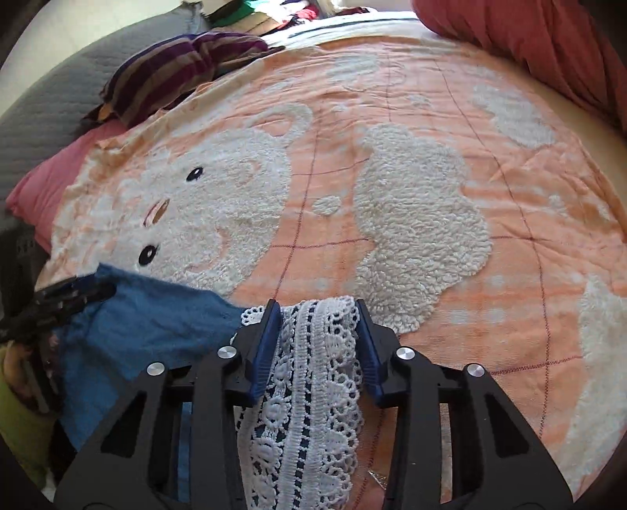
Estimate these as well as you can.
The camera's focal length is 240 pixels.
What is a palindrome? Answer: It is a word or phrase that reads the same forwards and backwards.
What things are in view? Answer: A peach blanket with a white bear design, blue cloth with white lace, several pillows or cushions, a black gripper and part of another gripper at the left.
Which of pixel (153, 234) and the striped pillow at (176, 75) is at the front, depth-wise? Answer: pixel (153, 234)
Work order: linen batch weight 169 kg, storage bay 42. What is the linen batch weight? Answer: 169 kg.
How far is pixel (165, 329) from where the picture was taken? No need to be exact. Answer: roughly 5 in
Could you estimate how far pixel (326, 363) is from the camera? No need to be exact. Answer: roughly 3 in
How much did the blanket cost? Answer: Can't tell from a photo.
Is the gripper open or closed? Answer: Partly open, gripping fabric.
